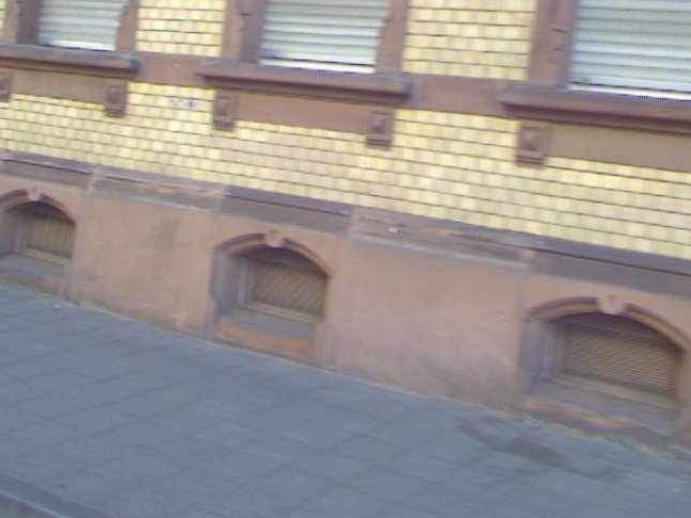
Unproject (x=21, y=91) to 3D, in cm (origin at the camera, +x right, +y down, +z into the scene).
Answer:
(-245, -124, 811)

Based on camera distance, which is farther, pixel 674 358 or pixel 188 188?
pixel 188 188

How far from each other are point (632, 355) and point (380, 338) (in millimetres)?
1471

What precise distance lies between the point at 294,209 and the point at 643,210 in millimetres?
2215

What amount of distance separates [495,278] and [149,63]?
308cm

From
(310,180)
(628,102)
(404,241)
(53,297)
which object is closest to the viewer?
(628,102)

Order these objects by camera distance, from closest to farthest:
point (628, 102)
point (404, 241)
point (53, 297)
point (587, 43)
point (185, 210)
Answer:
point (628, 102) → point (587, 43) → point (404, 241) → point (185, 210) → point (53, 297)

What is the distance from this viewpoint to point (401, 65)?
20.5 feet

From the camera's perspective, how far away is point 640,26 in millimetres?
5623

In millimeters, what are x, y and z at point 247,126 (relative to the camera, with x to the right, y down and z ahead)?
(-637, -839, 6892)

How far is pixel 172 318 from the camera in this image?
712cm

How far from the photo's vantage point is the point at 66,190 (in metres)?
7.72

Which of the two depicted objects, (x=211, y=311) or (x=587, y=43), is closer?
(x=587, y=43)

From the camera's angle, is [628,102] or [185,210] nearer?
[628,102]

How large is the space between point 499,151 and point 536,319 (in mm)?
934

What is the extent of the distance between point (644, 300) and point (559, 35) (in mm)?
1477

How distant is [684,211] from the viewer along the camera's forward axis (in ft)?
17.5

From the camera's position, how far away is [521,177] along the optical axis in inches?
230

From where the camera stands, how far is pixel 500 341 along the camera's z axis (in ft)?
19.0

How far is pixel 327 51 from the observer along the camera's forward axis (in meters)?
6.75

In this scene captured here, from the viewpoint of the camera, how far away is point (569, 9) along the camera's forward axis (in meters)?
5.72

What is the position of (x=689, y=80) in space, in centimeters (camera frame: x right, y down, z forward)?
(183, -92, 546)

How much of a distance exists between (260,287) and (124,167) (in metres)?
1.39
